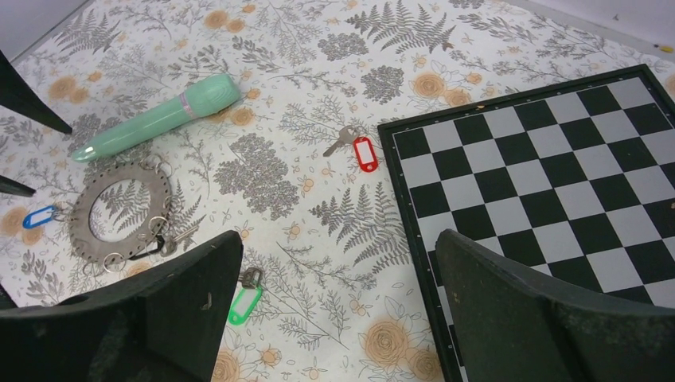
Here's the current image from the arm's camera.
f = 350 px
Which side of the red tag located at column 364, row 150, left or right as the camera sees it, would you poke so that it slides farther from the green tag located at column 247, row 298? left
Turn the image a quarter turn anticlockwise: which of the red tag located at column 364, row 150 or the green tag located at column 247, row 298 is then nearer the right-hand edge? the green tag
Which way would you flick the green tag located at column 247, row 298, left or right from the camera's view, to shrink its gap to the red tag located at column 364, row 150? right
